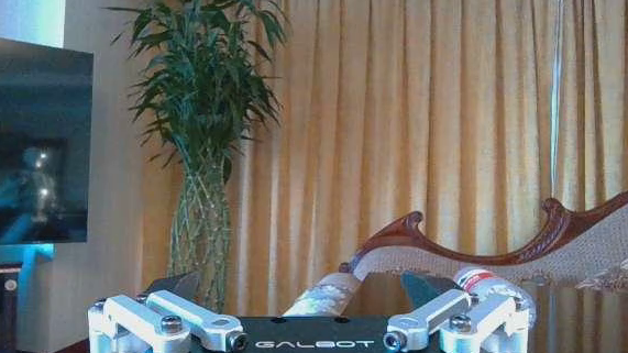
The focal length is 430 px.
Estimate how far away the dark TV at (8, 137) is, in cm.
196.5
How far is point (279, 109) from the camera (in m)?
2.684
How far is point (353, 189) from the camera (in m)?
2.588
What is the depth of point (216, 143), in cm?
211.2
